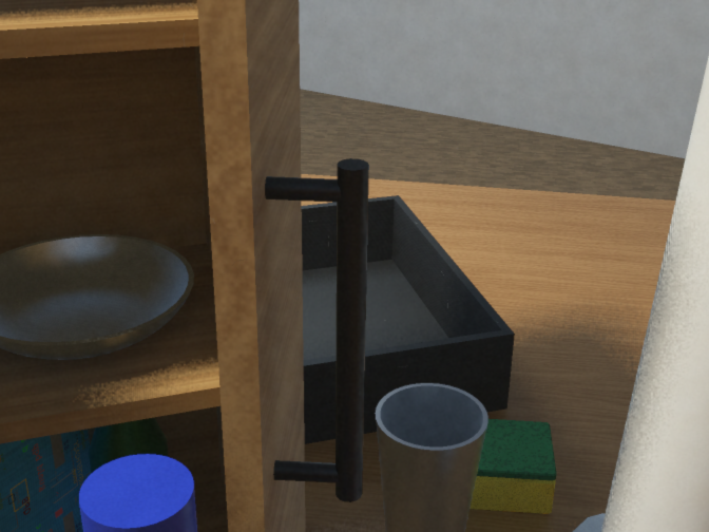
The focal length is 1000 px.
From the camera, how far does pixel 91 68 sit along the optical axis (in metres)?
0.572

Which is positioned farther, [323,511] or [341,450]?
[323,511]

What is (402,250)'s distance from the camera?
1.008 meters

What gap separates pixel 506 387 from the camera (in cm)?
80.7

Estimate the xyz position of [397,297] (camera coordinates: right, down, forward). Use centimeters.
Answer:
(4.2, 3.0, 97.5)

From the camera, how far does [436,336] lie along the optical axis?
35.86 inches

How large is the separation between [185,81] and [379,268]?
46.6 centimetres

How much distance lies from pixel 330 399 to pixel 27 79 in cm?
32.8

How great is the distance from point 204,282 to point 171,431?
15.1 centimetres

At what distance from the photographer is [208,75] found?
0.302 meters

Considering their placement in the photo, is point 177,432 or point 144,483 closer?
point 144,483

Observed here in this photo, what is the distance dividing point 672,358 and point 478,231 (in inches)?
28.19

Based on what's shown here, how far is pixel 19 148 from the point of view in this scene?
0.580 m

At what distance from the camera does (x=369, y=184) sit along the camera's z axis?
1.232 meters

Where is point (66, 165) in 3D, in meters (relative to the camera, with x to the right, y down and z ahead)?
(-0.169, -0.059, 0.592)

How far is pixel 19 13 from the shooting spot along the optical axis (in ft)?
1.375
